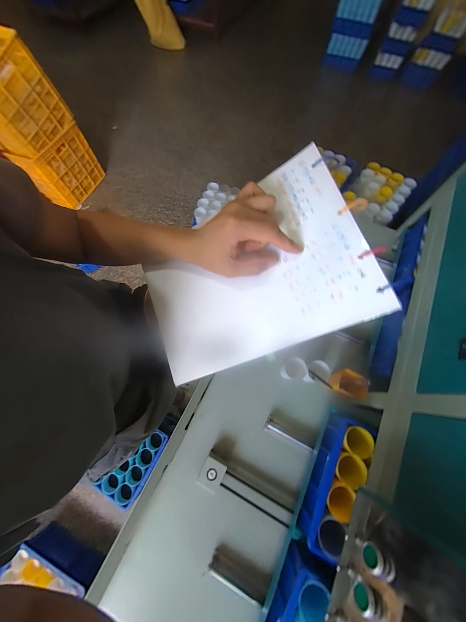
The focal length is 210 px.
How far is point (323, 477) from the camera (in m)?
0.459
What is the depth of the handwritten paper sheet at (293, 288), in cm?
27.8
